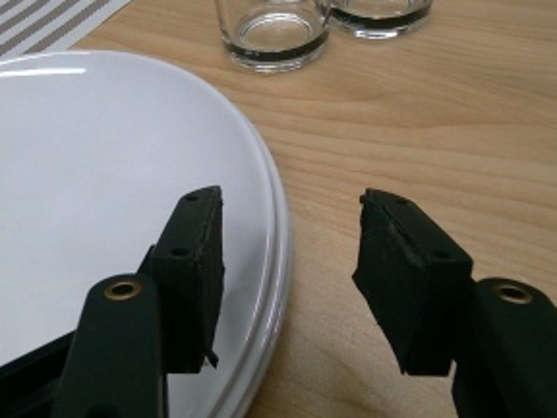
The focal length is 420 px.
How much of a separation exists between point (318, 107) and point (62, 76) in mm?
121

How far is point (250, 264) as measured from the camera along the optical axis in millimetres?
123

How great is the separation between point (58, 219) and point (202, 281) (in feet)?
0.37

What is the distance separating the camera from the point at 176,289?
0.07 m

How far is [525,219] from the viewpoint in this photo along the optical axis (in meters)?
0.15

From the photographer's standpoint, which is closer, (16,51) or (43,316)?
(43,316)

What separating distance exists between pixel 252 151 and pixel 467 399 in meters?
0.10

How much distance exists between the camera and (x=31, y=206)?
0.16 m

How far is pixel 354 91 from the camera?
0.664 ft

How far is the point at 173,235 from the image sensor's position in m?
0.08

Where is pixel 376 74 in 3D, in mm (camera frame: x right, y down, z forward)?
(48, -66, 210)

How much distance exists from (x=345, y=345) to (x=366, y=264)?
0.04 m

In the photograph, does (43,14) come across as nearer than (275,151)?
No

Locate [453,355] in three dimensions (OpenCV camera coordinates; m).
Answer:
(0.031, 0.026, 0.077)

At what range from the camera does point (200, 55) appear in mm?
232

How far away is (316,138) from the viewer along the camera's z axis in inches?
7.25

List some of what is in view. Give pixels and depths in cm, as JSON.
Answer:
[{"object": "plate", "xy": [24, 188], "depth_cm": 16.8}]

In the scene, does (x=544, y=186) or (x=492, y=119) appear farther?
(x=492, y=119)
